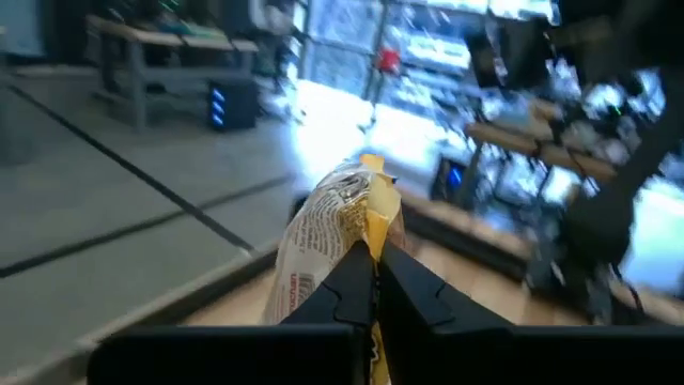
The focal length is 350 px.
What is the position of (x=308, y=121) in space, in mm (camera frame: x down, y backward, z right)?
(-950, -4431, -459)

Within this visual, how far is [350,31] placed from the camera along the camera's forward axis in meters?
4.55

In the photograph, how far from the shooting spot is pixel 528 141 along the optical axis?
1.66 meters

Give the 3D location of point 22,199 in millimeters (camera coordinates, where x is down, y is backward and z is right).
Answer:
(21, -1949, -1828)

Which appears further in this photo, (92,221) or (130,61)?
(130,61)

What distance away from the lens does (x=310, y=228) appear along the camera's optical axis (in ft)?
0.36

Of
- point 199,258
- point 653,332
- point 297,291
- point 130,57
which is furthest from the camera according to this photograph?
point 130,57

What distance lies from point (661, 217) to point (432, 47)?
294.6 cm

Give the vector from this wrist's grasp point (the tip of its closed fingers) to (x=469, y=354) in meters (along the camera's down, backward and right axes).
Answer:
(0.001, 0.065, 0.006)

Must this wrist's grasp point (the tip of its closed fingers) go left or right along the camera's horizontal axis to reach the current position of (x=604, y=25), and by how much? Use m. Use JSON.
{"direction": "right", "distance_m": 0.164}

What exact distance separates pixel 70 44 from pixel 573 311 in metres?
5.33

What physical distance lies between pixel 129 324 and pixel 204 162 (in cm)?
269.9

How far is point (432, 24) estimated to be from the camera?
4026 millimetres

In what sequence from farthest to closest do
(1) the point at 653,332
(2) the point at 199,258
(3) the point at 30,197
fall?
(3) the point at 30,197 → (2) the point at 199,258 → (1) the point at 653,332

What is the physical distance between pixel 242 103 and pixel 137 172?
4.687 ft

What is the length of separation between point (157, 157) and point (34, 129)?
1.07m

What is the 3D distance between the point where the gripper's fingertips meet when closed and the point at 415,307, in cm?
4.5

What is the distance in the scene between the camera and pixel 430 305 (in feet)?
0.21

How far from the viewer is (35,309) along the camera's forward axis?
1338mm

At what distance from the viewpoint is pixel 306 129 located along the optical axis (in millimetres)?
4102

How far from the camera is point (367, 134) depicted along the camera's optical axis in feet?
14.30

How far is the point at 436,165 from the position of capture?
260.1 centimetres

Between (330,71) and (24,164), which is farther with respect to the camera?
(330,71)

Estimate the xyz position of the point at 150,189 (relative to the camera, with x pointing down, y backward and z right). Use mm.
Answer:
(-40, -2293, -1293)

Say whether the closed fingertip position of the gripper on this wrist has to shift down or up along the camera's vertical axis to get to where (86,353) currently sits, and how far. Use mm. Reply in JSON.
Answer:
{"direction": "down", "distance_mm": 125}

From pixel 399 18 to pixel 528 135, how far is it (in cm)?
310.3

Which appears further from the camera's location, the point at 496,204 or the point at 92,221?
the point at 496,204
